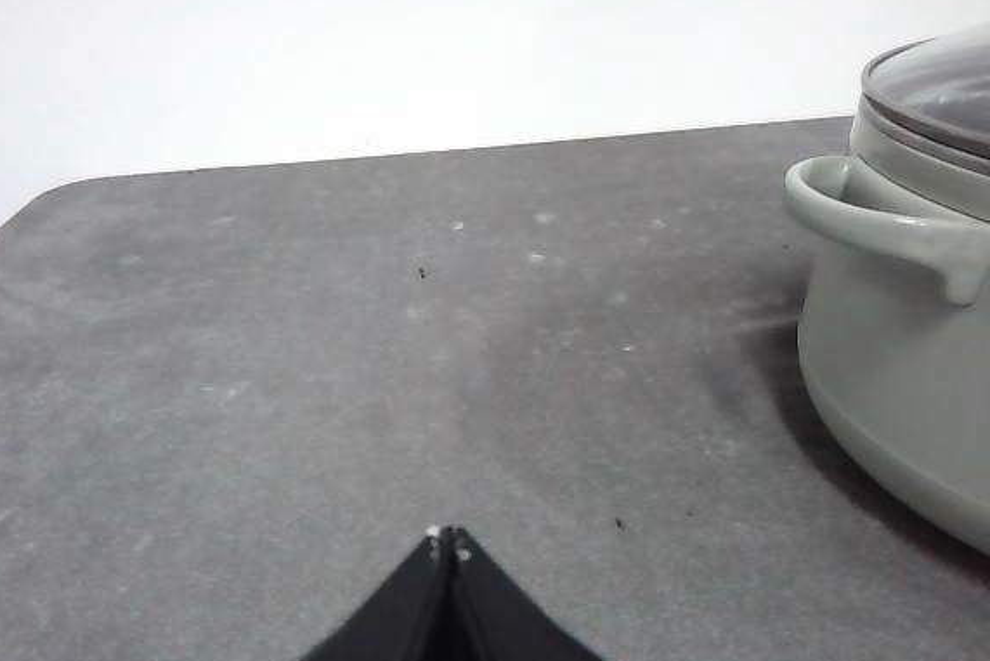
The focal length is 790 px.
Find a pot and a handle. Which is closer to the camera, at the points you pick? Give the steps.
Pot: pixel (895, 316), depth ~ 25.7 cm
Handle: pixel (952, 247), depth ~ 22.2 cm
Depths: 22.2 < 25.7
Answer: handle
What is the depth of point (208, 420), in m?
0.383
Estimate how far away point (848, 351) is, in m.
0.286
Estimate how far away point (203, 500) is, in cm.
33.3
